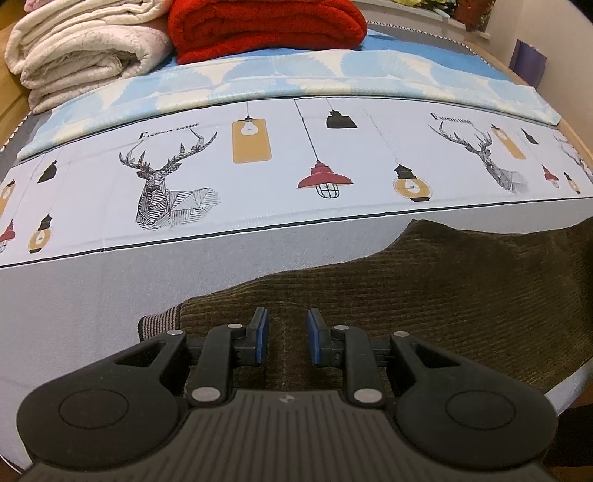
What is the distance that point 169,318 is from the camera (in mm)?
227

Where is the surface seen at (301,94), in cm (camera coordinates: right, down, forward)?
(2.8, -33.1, 53.0)

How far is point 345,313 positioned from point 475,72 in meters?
1.16

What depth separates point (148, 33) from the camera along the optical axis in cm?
52.2

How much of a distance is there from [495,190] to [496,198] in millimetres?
25

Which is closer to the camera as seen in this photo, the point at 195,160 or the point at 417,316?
the point at 417,316

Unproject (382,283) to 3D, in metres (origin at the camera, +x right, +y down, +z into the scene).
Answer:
(0.093, 0.035, 0.262)

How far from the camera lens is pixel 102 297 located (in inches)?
11.38

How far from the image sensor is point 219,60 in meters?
0.63

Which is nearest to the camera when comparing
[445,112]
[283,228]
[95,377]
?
[95,377]

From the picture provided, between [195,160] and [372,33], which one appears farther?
[372,33]

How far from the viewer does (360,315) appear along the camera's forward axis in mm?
250

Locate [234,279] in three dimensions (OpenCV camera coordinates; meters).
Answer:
(-0.061, 0.036, 0.310)

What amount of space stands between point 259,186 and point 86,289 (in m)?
0.28

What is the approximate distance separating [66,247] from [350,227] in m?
0.42

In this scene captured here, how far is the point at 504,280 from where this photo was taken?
26.0cm

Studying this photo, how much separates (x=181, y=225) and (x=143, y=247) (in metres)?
0.06

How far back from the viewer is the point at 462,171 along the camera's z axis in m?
0.42

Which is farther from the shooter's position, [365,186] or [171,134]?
[171,134]

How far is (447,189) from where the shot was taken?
0.40m

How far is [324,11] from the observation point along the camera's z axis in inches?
21.65

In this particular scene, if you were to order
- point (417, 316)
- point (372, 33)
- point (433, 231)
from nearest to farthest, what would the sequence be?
point (417, 316) → point (433, 231) → point (372, 33)

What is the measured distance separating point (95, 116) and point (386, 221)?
70.1 cm
